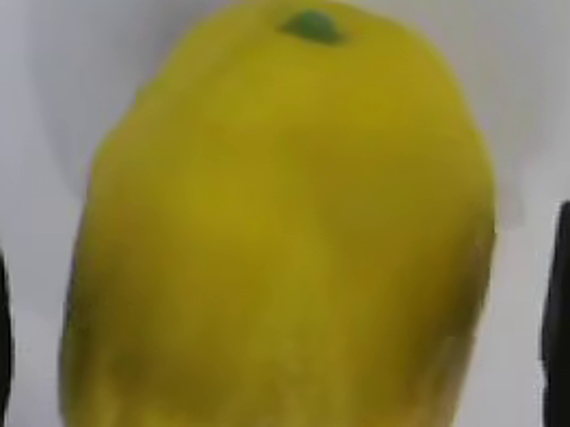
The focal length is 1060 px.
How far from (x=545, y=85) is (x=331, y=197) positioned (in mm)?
43

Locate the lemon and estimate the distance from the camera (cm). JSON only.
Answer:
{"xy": [275, 313], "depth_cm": 10.6}

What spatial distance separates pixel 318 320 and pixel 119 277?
0.02 meters

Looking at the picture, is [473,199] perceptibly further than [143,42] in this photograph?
No

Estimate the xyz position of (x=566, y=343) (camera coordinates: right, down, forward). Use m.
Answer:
(0.030, 0.014, 0.117)

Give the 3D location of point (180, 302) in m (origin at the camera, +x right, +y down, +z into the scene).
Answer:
(-0.011, 0.009, 0.110)

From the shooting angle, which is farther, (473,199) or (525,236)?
(525,236)

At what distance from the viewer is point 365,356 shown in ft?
0.35

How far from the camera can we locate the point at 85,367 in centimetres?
12.1

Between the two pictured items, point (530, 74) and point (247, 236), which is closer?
point (247, 236)

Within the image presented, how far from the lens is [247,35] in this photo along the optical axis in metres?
0.12

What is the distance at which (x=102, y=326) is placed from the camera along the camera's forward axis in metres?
0.12

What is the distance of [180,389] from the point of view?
0.368ft

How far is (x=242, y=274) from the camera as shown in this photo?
0.349 ft

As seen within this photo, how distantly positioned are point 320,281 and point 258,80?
0.85 inches

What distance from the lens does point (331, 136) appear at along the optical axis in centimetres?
10.7

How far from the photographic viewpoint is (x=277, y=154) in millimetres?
106

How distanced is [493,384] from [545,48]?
0.172ft
